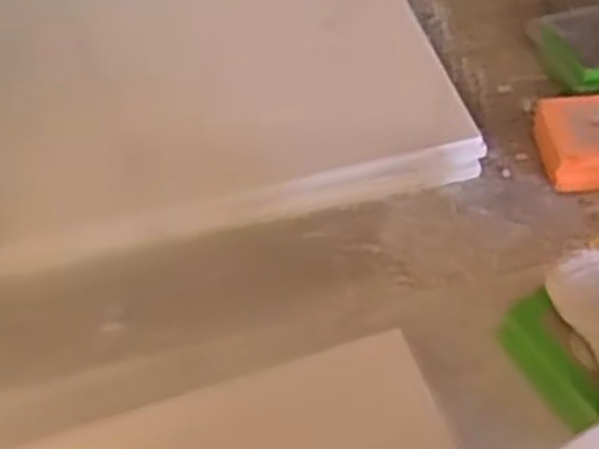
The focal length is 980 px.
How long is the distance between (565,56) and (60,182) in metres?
0.326

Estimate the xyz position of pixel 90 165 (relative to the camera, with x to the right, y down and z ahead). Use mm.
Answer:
(-114, -33, 573)

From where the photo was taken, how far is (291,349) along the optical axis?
1.777 ft

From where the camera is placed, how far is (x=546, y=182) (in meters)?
0.602

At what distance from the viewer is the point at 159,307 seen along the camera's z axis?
1.778 feet

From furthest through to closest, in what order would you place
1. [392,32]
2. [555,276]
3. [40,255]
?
[392,32] > [40,255] > [555,276]

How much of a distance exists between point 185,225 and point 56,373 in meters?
0.101

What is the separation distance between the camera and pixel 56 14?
2.081 feet

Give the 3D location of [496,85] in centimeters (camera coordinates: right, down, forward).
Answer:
(13.6, -9.6, 66.6)

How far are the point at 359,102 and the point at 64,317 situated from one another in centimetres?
21.6

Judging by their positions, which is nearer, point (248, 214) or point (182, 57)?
point (248, 214)

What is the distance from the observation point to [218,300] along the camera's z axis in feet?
1.800

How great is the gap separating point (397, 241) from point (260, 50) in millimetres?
163

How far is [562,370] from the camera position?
487 millimetres

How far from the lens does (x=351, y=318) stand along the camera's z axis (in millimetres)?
550

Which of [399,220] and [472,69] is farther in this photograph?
[472,69]

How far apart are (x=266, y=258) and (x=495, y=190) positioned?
150 mm

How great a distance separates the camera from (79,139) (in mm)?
582

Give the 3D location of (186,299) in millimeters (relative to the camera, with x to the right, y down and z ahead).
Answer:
(-59, 39, 546)

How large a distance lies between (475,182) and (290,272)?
0.438 feet

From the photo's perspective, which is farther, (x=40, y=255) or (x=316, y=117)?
(x=316, y=117)

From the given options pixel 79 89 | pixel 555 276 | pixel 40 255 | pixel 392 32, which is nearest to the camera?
pixel 555 276

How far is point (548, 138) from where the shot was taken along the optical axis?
0.589m
